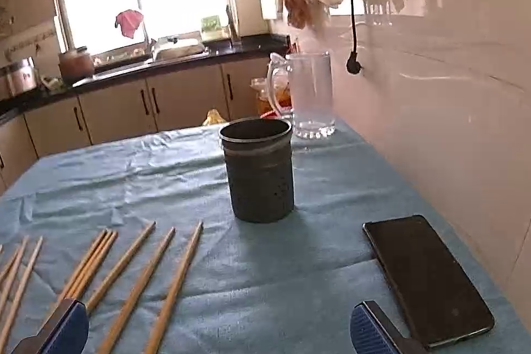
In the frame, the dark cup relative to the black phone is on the left.
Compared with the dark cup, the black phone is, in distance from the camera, closer.
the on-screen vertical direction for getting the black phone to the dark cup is up
